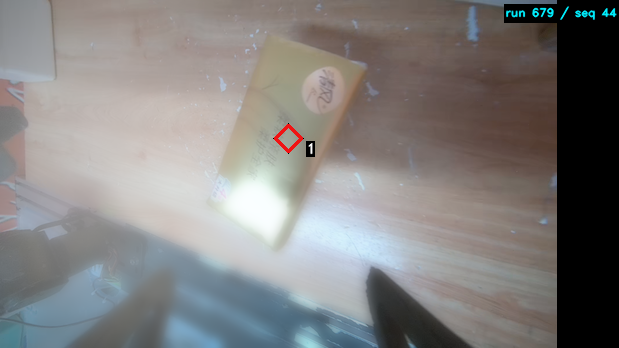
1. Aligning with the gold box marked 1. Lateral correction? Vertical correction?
Right: 1 cm and up: 4 cm.
